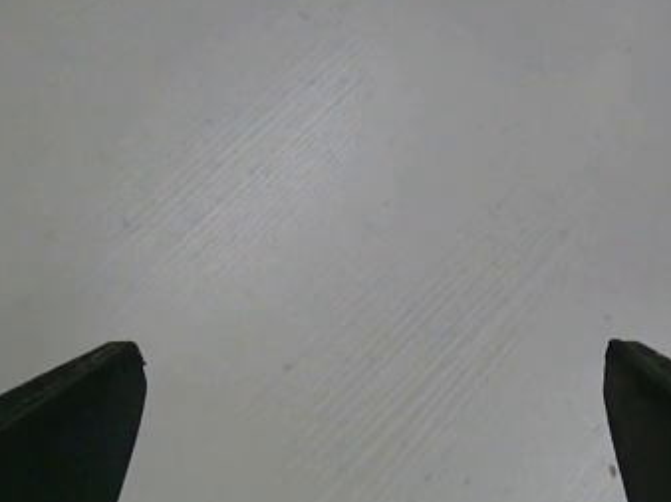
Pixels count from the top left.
<question>Determine whether the point at (380, 215) is positioned at a distance of less than 20 centimetres from the camera. Format: JSON</question>
<answer>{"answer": false}</answer>
<question>Please tell me the depth of the point at (624, 256) as seen from the camera. In centimeters, please. No need to be exact. Format: JSON</question>
<answer>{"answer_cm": 42}</answer>
<question>From the camera, how far is the point at (431, 471) in centimeters? No need to be exact. Format: JSON</question>
<answer>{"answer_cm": 37}</answer>
<question>Has the point at (50, 104) got more than 20 centimetres of space between it and the camera? Format: JSON</question>
<answer>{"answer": true}</answer>
